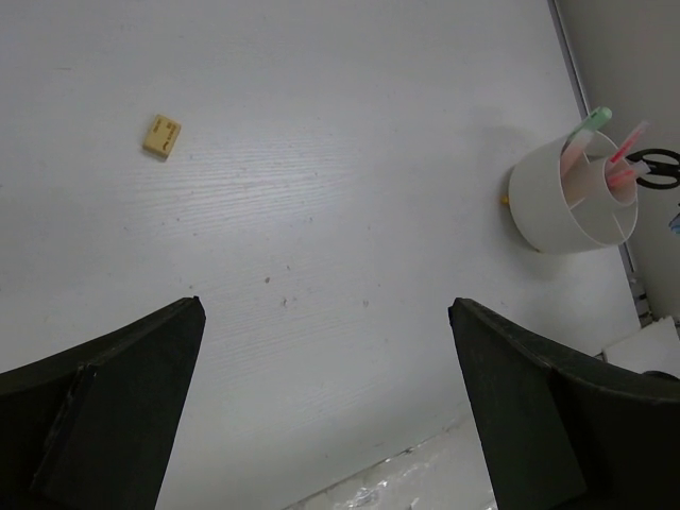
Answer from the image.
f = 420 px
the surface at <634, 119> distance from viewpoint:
66.9 cm
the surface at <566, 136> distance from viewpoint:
48.7 cm
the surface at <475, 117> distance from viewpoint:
56.0 cm
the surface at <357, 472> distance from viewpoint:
40.9 cm
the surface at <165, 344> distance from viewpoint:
11.9 cm
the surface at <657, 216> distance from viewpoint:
66.7 cm
